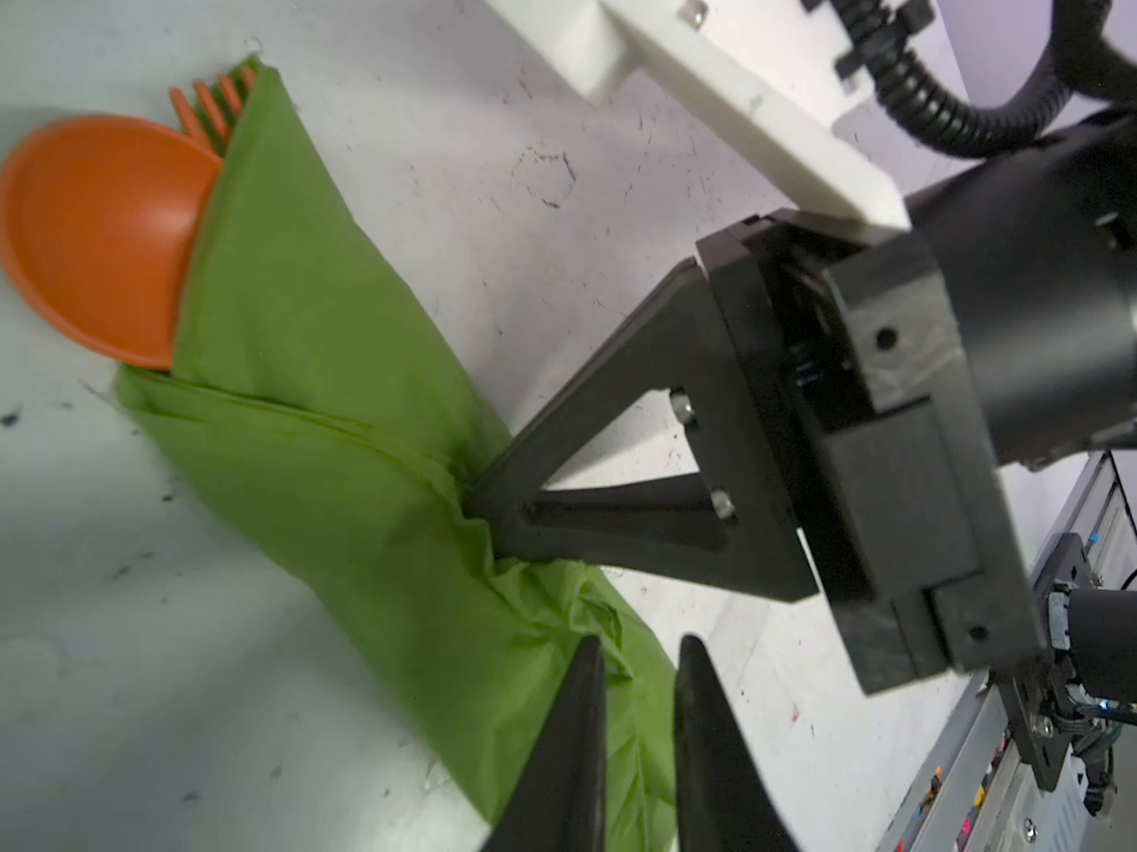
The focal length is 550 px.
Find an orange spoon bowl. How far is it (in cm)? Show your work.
Pixel: (99, 238)
Edges: (66, 336), (121, 116)
Apparent size = √((121 - 66)² + (336 - 116)²) = 227 px
True size ≈ 3.9 cm
Depth = focal length · true size / apparent size = 550 · 3.9 / 227 = 9.4 cm
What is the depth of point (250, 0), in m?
0.141
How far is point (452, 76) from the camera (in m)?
0.174
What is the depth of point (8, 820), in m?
0.089
